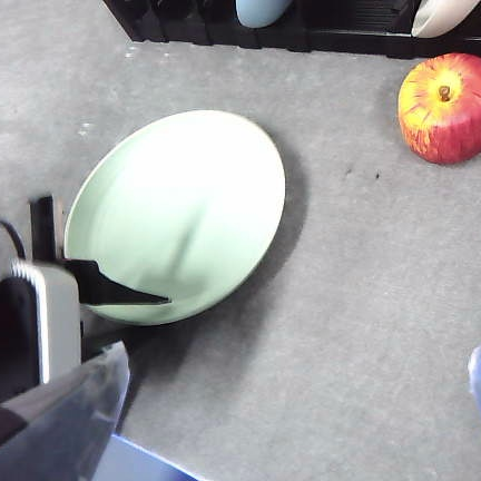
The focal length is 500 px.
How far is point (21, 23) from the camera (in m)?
0.65
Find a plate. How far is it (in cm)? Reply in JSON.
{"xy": [184, 200], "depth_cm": 44.4}
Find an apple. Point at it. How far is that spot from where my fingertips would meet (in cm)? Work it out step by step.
Where the fingertips would meet: pixel (302, 362), depth ≈ 13.4 cm
Apple: pixel (450, 108), depth ≈ 33.3 cm
Ahead = object depth − fingertip depth = 33.3 − 13.4 = 19.9 cm
Right of the fingertips ≈ 9.7 cm
Down from the fingertips ≈ -13.0 cm
Straight-line distance = √(ahead² + right² + down²) = √(19.9² + 9.7² + (-13.0)²) = 25.7 cm
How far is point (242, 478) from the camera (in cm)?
33.1
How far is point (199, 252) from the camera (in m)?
0.42
